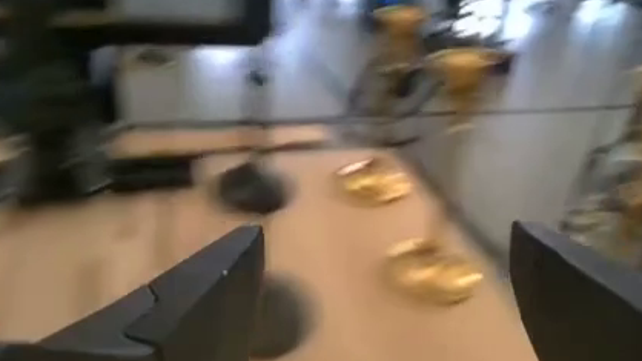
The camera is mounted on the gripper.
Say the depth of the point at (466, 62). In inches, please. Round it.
around 11 in
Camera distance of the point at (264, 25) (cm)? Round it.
around 100 cm
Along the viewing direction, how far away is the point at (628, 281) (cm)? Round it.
around 7 cm
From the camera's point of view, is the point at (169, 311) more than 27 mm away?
yes
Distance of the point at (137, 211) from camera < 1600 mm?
yes
